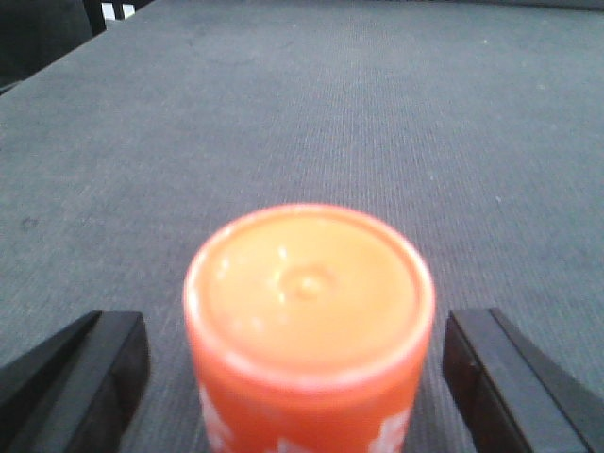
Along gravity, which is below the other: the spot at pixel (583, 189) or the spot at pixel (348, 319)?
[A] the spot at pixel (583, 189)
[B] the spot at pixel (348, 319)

A

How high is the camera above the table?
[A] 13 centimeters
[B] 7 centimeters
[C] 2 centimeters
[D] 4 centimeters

A

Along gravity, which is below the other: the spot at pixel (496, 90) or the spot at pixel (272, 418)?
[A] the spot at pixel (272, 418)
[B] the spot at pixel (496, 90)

B

